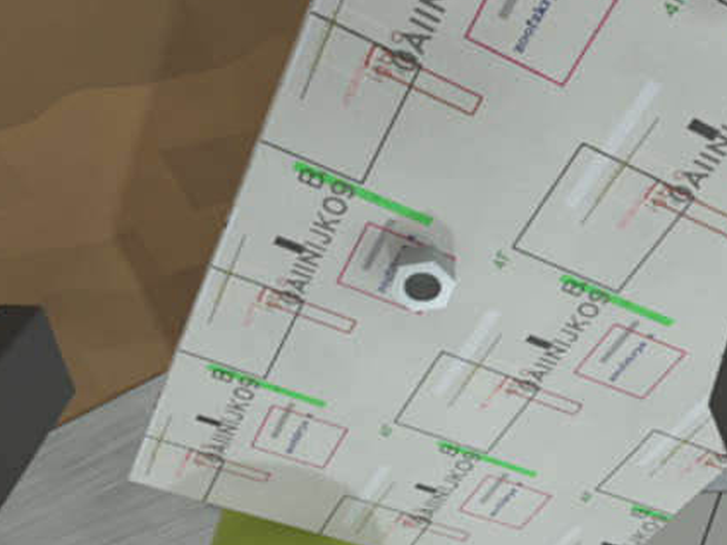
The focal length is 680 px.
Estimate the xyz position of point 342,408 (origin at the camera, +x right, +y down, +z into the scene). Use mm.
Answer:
(-4, 35, 185)

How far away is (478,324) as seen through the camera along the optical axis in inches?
6.41

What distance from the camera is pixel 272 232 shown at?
153 mm

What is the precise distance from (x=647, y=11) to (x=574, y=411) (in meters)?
0.106

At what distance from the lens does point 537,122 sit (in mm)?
130

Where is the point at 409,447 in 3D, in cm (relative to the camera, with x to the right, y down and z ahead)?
(1.4, 4.8, 19.3)

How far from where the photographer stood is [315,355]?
0.175 m

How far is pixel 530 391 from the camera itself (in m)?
0.175

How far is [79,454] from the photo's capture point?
0.283 metres

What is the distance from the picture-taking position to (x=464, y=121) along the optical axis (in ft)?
0.432

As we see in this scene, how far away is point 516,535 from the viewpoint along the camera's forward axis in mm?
213

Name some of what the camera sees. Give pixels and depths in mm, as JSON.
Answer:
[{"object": "box", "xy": [604, 171], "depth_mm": 134}, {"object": "nut", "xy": [418, 289], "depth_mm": 155}]
